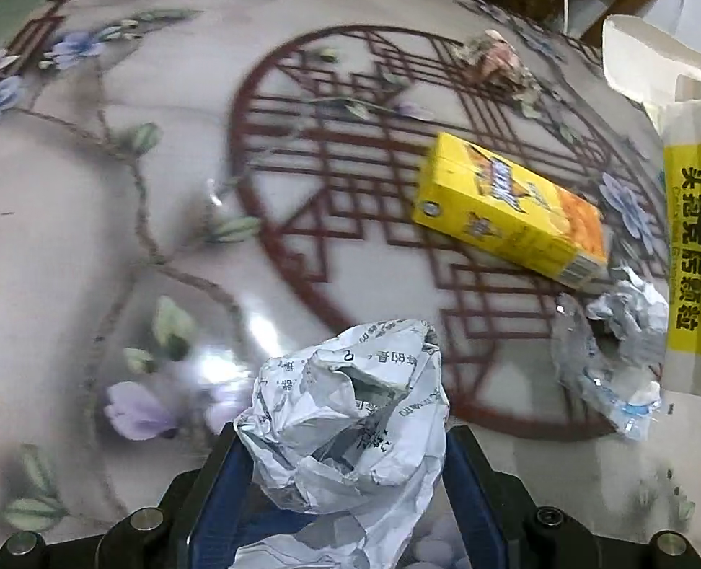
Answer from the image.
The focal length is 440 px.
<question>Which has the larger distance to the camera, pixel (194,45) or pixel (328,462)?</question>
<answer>pixel (194,45)</answer>
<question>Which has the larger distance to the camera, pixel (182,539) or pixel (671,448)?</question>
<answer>pixel (671,448)</answer>
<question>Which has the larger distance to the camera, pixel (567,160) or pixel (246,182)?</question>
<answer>pixel (567,160)</answer>
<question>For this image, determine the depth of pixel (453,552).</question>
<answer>17.9 centimeters</answer>
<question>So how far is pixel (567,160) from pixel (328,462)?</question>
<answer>39.1 centimeters</answer>
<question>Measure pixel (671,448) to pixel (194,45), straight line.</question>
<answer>49.1 centimeters</answer>
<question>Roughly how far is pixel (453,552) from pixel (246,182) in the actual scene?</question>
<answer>23.0 centimeters</answer>
